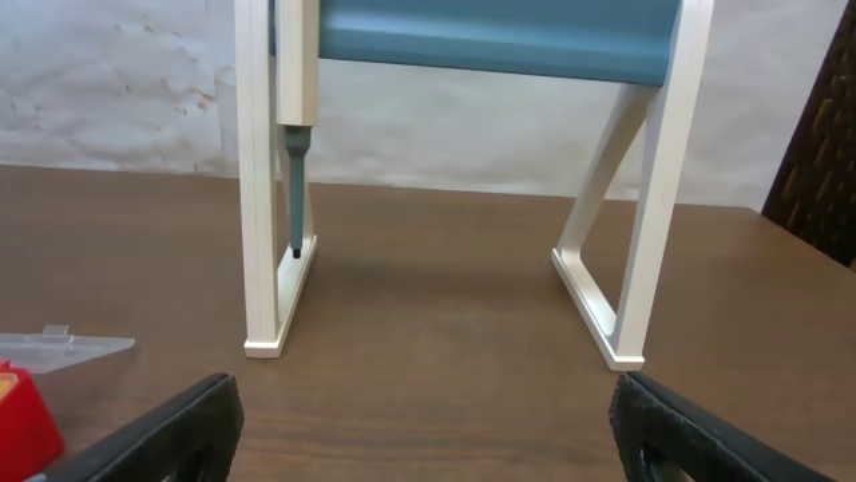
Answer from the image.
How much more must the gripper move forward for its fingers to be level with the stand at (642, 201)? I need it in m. 0.218
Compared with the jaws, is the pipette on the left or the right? left
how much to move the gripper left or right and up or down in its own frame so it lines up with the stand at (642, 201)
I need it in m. 0.148 right / 0.043 down
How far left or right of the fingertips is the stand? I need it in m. 0.148 right
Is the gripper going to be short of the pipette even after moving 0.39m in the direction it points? No.
